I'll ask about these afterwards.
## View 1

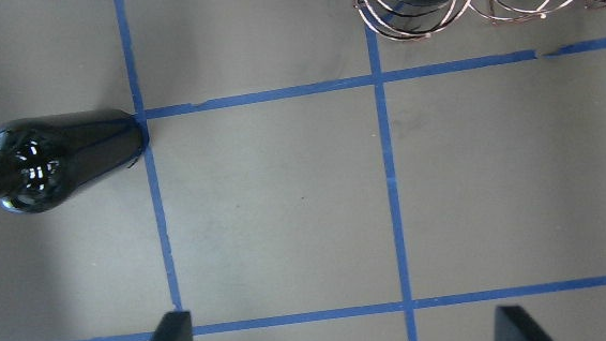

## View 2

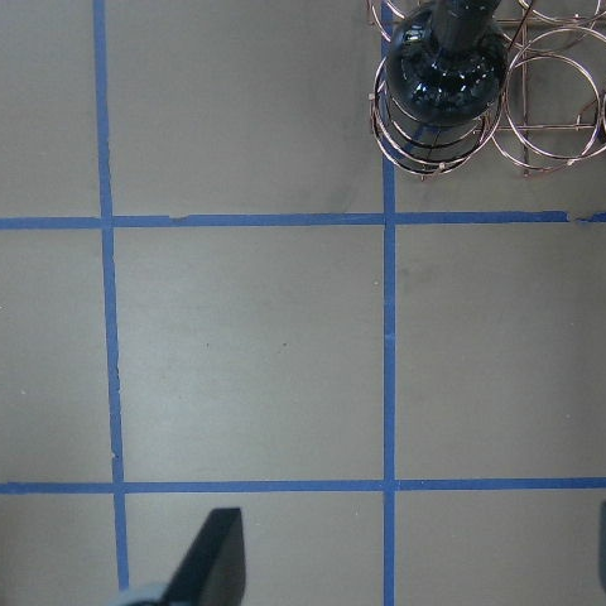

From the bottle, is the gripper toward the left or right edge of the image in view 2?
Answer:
Left
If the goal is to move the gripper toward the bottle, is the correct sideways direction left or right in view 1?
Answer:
Left
